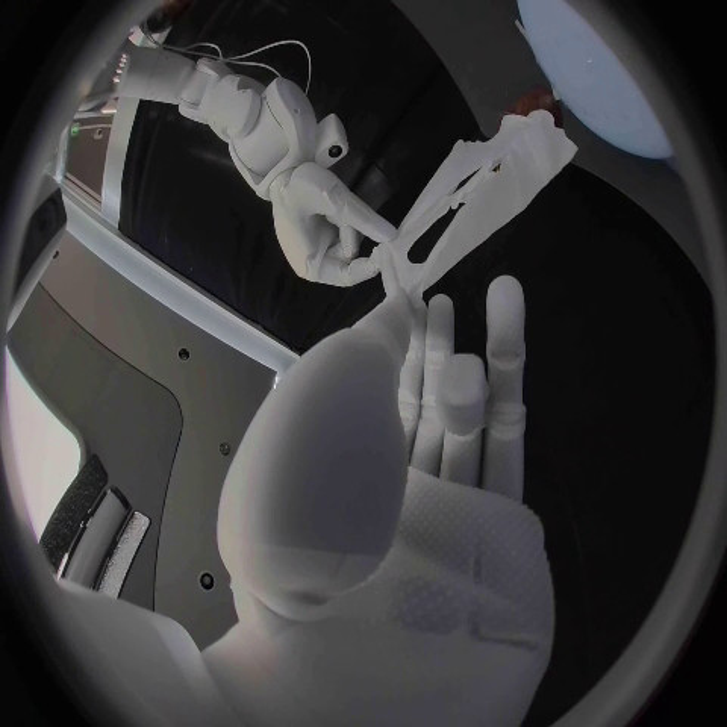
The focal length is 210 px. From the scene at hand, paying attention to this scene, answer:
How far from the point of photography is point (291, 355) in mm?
1394

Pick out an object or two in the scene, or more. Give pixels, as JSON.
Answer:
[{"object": "sheet face mask", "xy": [523, 152]}]
